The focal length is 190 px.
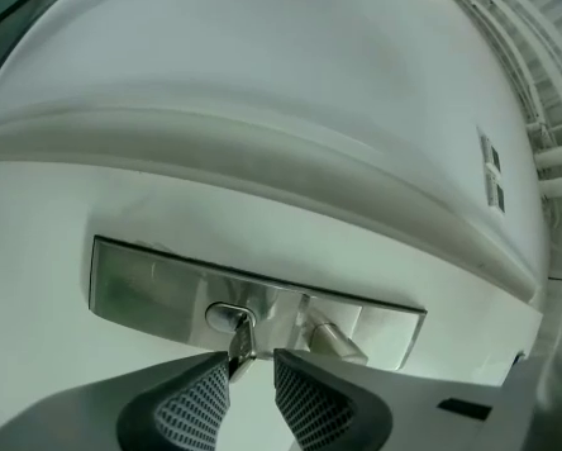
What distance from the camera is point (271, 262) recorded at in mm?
141

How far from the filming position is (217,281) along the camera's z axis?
0.408 feet

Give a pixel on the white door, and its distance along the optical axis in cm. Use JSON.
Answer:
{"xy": [225, 89], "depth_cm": 21.0}

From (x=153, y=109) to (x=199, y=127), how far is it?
6.0cm

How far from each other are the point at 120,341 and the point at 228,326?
0.345ft

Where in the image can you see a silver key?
[238,341]

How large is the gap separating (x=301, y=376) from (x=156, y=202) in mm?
145

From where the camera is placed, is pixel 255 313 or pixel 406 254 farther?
pixel 406 254

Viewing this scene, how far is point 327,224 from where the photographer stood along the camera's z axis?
0.510 feet

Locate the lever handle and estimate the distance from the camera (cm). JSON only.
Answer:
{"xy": [333, 341], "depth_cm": 12.1}

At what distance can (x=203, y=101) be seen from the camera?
0.193 metres

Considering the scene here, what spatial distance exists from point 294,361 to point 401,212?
0.729 ft

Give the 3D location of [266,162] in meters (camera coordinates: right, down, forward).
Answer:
(-0.014, -0.065, 0.196)

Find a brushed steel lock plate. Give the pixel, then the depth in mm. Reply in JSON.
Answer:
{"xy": [149, 286], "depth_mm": 113}

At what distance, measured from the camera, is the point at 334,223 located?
6.20 inches

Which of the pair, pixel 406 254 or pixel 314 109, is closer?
pixel 406 254

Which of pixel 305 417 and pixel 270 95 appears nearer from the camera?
pixel 305 417

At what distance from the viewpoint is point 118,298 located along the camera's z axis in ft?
0.349

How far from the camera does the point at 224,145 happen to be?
18.8 cm

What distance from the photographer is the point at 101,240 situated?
10.9 cm

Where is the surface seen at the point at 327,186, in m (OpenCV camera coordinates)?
(0.050, -0.042, 0.208)
